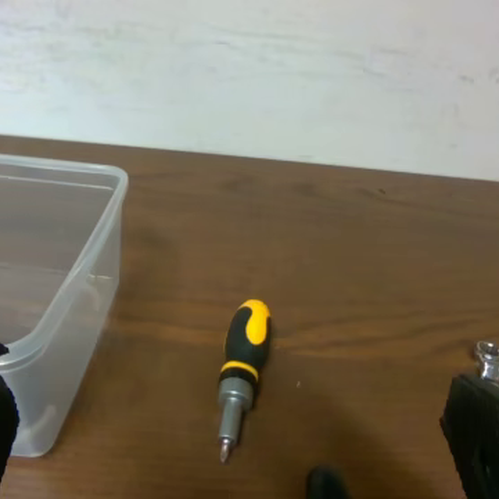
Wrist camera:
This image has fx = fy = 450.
Is the yellow-and-black screwdriver handle at (247, 344) sitting left or right of the fingertips? Tell me briefly.
=> Right, that's it.
Along the direction of approach, how far does the yellow-and-black screwdriver handle at (247, 344) lie ahead of the tips? Tell me briefly.
=> 172 mm in the pointing direction.
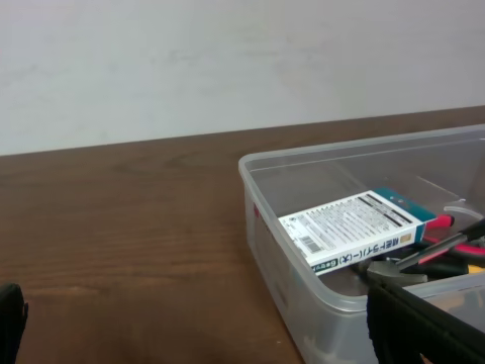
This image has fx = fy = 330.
Is the black handle at (483, 228) sitting left or right of the fingertips? Tell me briefly.
=> Right, that's it.
Along the direction of approach, how far does the black handle at (483, 228) lie ahead of the tips? Tell me briefly.
=> 184 mm in the pointing direction.
